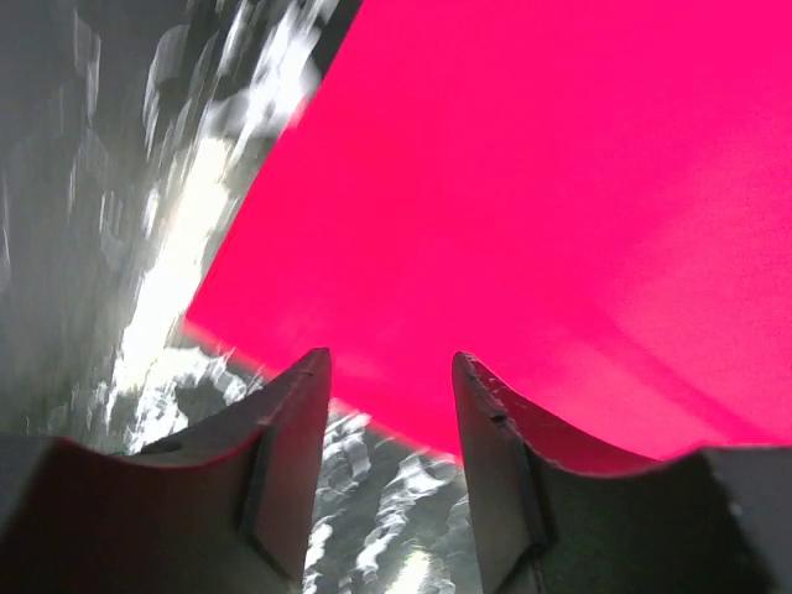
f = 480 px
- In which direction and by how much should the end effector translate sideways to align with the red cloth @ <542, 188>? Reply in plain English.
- The side offset from the fingertips to the red cloth @ <542, 188> works out to 68 mm right.
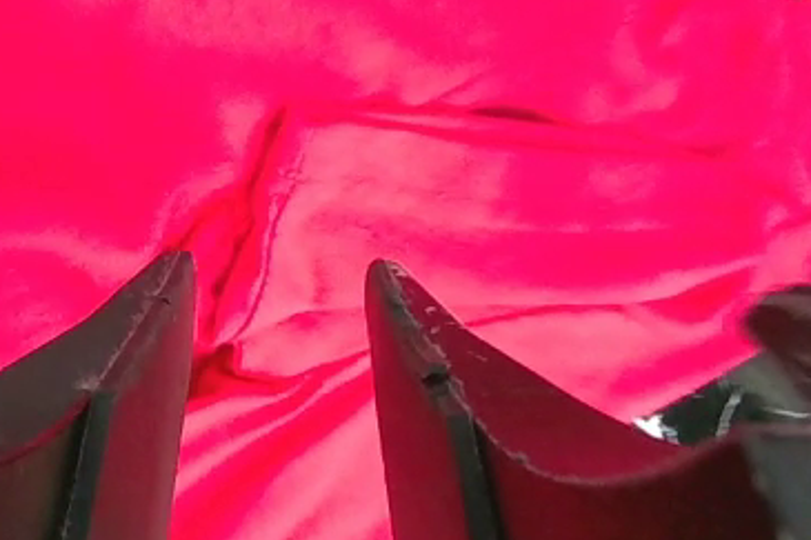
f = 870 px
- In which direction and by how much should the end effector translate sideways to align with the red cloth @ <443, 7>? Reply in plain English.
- The side offset from the fingertips to the red cloth @ <443, 7> works out to 39 mm right.
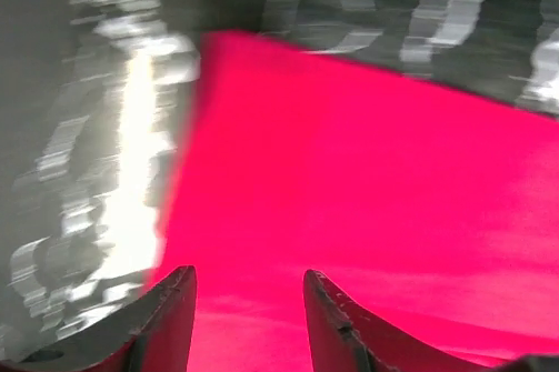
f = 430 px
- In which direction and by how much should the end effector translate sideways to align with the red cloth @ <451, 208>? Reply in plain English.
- The side offset from the fingertips to the red cloth @ <451, 208> works out to 87 mm right.
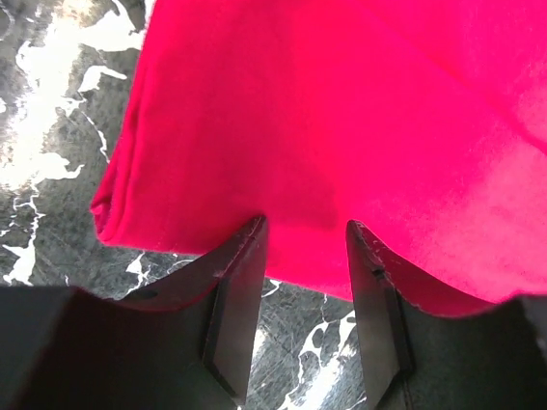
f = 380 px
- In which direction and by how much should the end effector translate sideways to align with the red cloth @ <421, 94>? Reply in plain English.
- The side offset from the fingertips to the red cloth @ <421, 94> works out to 46 mm right.
